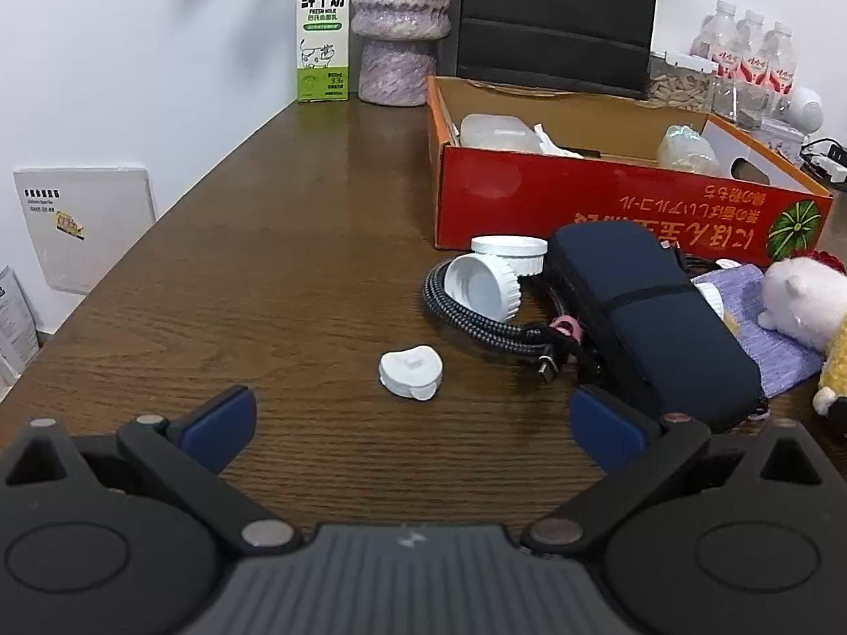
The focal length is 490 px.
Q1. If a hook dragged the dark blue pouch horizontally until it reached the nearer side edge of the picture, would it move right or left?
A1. right

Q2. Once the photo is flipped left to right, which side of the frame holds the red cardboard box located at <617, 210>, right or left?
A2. left

